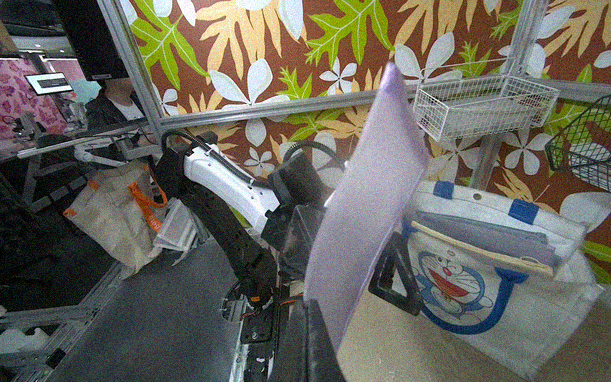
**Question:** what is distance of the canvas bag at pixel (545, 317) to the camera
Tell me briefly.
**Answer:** Close to 32.8 cm.

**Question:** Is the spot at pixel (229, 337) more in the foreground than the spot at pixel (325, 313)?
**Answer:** no

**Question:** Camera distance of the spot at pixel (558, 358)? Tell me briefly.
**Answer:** Close to 40.4 cm.

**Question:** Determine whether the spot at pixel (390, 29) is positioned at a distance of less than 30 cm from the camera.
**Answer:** no

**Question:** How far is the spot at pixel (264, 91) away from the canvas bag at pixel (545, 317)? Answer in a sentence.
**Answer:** They're about 71.1 cm apart.

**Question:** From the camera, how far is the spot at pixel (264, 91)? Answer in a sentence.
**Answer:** It's about 60.5 cm away.

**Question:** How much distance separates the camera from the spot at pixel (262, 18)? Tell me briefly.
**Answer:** 52.8 cm from the camera.

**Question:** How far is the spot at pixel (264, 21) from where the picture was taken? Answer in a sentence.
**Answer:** Its depth is about 53.0 cm.

